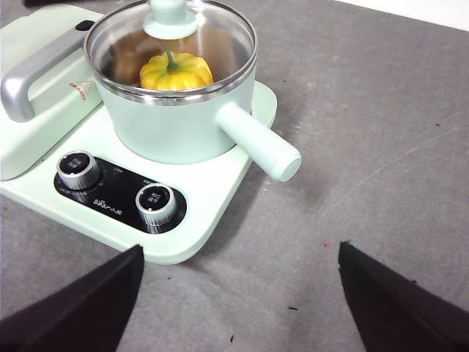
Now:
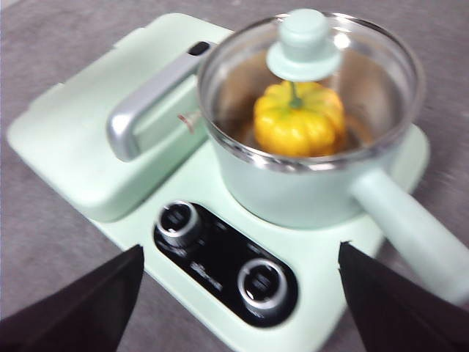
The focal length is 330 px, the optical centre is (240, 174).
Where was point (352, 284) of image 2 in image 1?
on the gripper
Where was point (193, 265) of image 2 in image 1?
[95, 201]
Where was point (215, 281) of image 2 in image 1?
[115, 209]
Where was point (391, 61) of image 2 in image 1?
[238, 31]
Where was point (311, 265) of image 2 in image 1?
[195, 187]
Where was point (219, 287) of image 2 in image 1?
[119, 213]
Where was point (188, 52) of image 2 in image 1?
[75, 28]
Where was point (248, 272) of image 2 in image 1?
[142, 192]
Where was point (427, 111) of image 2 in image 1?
[282, 83]
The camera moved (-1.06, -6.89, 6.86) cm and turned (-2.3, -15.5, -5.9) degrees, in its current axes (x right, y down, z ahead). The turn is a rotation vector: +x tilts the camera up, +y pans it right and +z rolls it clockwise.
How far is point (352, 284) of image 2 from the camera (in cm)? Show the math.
Match in image 1: it moves with the camera, so can't triangulate
Estimated depth ≈ 10.7 cm
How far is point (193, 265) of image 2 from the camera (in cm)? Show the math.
Match in image 1: (95, 201)
Lens distortion: small
Without the rotation = (95, 201) rotated by (2.3, 15.5, 5.9) degrees = (191, 177)
Disparity in y = 177 − 265 = -88 px
Pixels from centre = 177 − 174 = 3 px
Depth = (focal length × move down − pixels from centre × move ahead) ÷ disparity = (330 × (-6.89) − 3 × 6.86) ÷ (-88) = (-2273.7 − 20.58) ÷ (-88) = -2294.28 ÷ (-88) = 26.1 cm
